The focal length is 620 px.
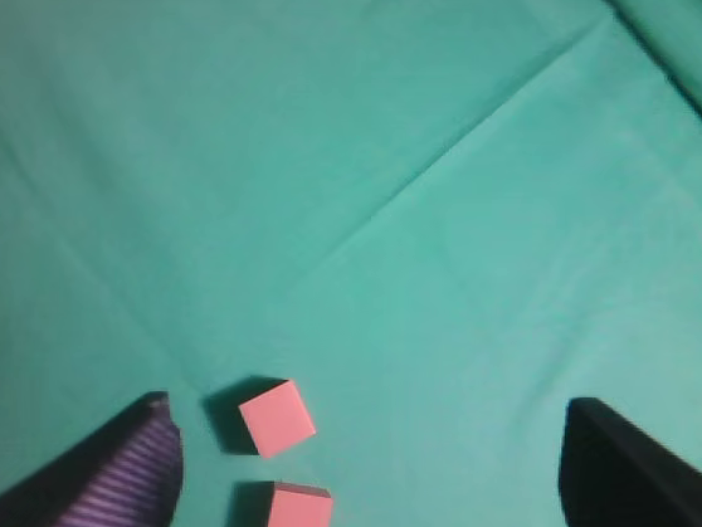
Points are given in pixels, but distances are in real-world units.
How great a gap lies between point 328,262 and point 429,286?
62 millimetres

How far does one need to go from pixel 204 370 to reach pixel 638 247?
0.279 meters

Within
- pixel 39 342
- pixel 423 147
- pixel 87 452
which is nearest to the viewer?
pixel 87 452

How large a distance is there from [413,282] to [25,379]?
0.694 feet

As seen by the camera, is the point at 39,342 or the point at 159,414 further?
the point at 39,342

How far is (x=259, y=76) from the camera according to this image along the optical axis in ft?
1.229

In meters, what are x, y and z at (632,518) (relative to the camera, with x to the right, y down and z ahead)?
(0.039, 0.035, 0.085)

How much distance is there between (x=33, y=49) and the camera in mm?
357

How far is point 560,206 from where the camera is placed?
391 millimetres

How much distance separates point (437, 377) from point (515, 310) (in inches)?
2.57

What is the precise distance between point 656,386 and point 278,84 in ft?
0.978

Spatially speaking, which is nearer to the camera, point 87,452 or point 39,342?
point 87,452

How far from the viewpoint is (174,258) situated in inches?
13.56

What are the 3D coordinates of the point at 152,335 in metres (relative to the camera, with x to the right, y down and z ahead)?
(-0.106, 0.038, 0.336)

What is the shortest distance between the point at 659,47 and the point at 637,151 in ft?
0.250

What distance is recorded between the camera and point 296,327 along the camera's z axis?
347mm

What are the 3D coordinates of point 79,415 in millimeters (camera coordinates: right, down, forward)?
(-139, 78, 326)

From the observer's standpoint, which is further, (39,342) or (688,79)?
(688,79)

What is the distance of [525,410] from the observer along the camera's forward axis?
36.2 centimetres

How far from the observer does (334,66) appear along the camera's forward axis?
1.258ft

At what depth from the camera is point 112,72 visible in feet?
1.185

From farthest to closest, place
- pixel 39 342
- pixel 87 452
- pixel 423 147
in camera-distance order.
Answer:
pixel 423 147
pixel 39 342
pixel 87 452

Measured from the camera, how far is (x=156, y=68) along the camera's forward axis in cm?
36.6
